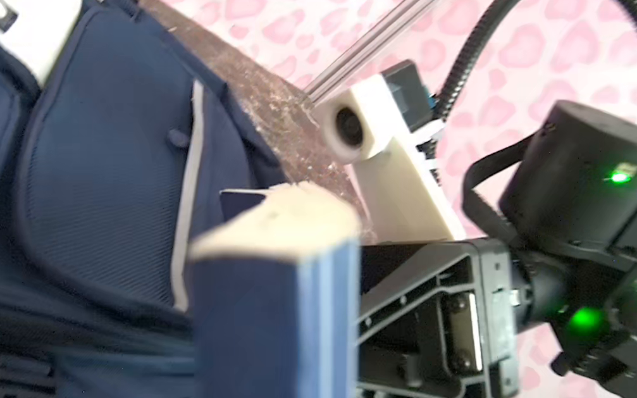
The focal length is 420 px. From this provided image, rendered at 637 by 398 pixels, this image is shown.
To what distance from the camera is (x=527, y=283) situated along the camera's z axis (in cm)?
23.9

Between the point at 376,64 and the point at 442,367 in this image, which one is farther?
the point at 376,64

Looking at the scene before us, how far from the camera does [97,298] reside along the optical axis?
206 mm

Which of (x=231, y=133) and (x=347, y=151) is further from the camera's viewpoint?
(x=231, y=133)

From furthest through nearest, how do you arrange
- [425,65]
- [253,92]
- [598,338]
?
[425,65] → [253,92] → [598,338]

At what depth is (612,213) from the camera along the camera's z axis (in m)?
0.23

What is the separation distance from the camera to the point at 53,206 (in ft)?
0.69

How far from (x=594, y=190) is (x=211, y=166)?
0.25m

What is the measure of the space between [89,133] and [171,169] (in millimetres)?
64

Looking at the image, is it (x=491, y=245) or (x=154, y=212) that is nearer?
(x=491, y=245)

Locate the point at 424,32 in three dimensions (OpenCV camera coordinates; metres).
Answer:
(0.202, -0.301, 0.886)

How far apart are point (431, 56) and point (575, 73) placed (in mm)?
244

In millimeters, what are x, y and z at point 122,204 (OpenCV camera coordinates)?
(-122, 3, 254)

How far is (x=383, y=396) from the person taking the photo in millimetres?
155

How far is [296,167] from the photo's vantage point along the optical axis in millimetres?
659

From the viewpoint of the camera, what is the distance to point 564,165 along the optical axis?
225mm

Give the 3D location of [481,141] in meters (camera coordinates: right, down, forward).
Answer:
(0.293, -0.095, 0.822)

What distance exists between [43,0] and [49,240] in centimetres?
17.9

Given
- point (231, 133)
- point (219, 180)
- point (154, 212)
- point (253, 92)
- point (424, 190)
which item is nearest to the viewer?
point (424, 190)

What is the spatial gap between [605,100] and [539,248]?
2.040 feet

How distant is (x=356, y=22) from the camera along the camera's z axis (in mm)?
859

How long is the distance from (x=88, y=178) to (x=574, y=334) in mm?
293

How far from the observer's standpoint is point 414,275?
16.2 centimetres
